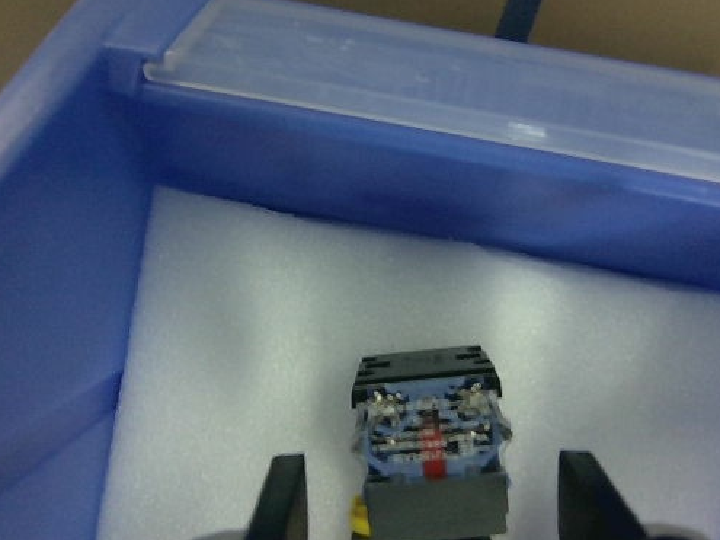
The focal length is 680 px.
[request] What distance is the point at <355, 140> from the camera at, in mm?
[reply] 148 mm
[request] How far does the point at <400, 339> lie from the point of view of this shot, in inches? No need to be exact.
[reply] 7 in
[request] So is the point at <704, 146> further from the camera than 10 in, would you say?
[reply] no
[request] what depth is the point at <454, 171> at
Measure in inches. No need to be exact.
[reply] 6 in
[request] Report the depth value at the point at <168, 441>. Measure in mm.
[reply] 191 mm
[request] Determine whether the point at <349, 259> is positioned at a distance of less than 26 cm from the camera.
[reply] yes
